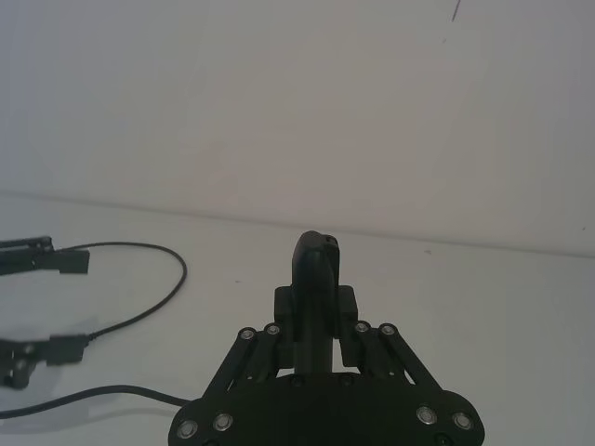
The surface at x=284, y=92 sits 527mm from the camera.
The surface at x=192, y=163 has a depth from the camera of 602mm.
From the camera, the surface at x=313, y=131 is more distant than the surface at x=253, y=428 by 447mm.
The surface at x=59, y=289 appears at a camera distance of 431mm.
